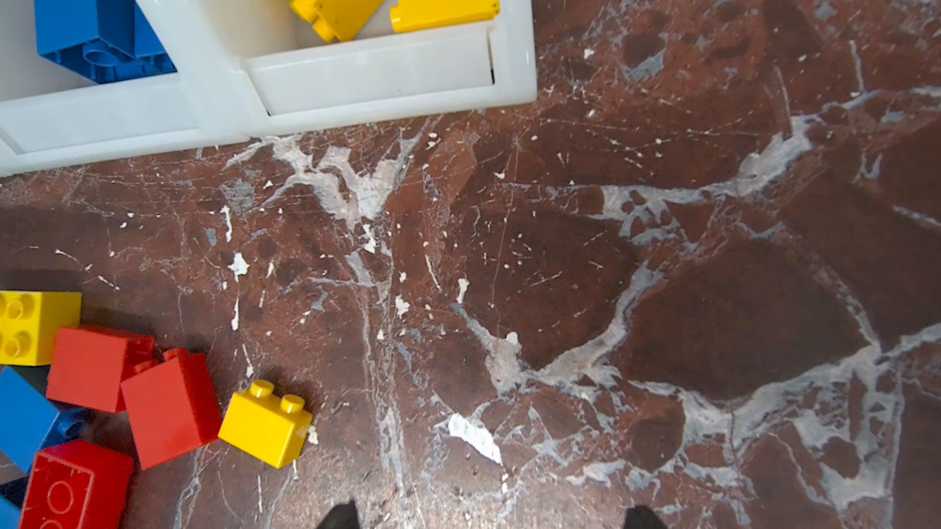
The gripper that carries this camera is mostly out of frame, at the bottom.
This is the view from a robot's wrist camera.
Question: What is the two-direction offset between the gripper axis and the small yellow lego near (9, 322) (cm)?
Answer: The in-plane displacement from the gripper axis to the small yellow lego near (9, 322) amounts to 22.0 cm to the left and 3.4 cm down.

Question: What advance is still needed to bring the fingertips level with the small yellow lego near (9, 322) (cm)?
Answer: Depth-wise, along the approach, the small yellow lego near (9, 322) lies in front of the fingers by 12.2 cm.

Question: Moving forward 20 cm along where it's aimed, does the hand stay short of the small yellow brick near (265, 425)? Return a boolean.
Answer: false

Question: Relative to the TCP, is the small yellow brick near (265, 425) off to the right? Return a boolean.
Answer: false

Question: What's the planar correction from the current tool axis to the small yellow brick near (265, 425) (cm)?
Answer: The sideways and vertical offset from the gripper's axis to the small yellow brick near (265, 425) is 9.1 cm to the left and 5.9 cm down.

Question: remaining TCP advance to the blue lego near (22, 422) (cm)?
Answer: The approach-axis offset between the TCP and the blue lego near (22, 422) is 10.2 cm.

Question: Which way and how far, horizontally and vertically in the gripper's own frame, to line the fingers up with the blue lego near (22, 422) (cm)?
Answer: To center the blue lego near (22, 422) on the tool axis, the gripper moves 21.3 cm to the left and 7.3 cm down.

